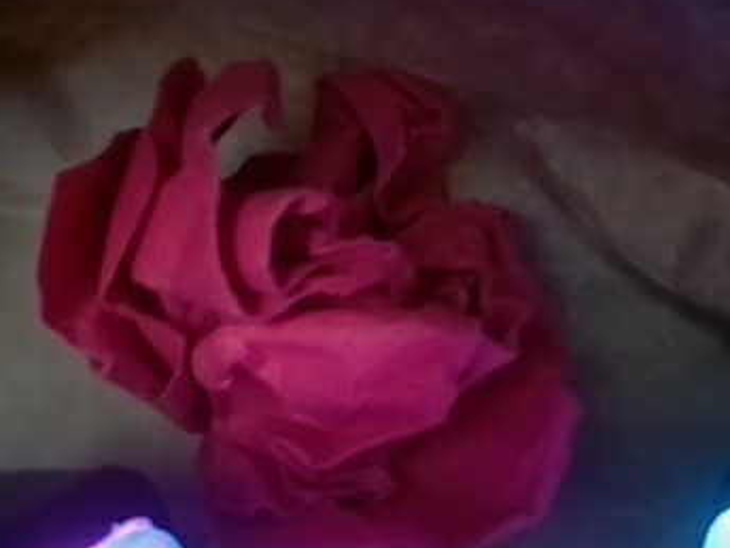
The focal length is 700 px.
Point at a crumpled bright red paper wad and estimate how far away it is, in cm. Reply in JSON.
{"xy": [323, 338], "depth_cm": 6.4}
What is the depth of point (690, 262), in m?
0.097
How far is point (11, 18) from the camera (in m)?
0.087
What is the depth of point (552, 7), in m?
0.079
